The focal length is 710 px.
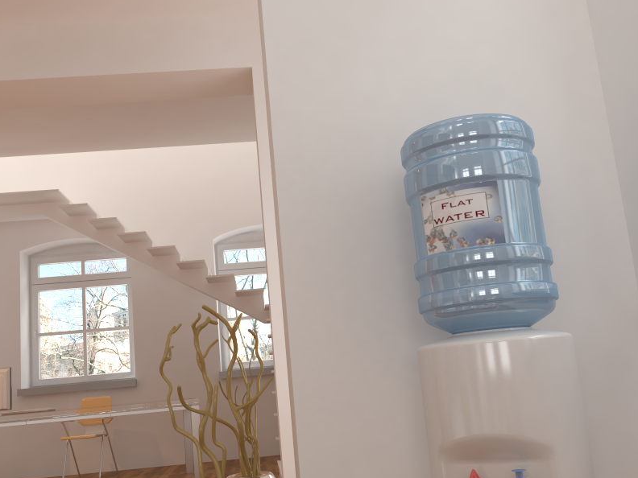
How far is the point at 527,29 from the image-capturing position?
8.02 ft

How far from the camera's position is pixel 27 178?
8.66 m

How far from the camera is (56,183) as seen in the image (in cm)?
867

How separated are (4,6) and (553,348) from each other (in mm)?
4282

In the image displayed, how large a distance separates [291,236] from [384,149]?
42 cm

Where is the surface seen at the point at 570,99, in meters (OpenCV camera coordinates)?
(0.84, -0.47, 2.41)

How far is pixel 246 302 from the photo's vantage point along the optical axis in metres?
7.90

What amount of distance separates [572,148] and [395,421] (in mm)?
1063

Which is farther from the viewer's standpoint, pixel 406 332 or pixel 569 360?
pixel 406 332

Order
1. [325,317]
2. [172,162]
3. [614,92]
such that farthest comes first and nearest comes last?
[172,162]
[614,92]
[325,317]

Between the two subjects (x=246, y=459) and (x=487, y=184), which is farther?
(x=246, y=459)

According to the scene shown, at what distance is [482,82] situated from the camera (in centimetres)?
239

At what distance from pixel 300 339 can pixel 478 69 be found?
108 cm

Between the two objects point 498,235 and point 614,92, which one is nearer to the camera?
point 498,235

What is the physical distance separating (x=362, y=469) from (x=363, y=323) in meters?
0.43

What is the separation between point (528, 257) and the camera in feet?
6.03

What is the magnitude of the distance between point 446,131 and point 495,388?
67 centimetres

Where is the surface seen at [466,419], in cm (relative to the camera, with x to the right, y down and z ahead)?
(36, 45, 177)

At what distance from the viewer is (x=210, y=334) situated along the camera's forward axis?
846cm

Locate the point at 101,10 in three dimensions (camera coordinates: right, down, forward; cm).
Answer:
(-147, -154, 480)

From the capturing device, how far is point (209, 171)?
886cm

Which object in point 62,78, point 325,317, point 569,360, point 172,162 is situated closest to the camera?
point 569,360

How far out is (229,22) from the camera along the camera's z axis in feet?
16.4
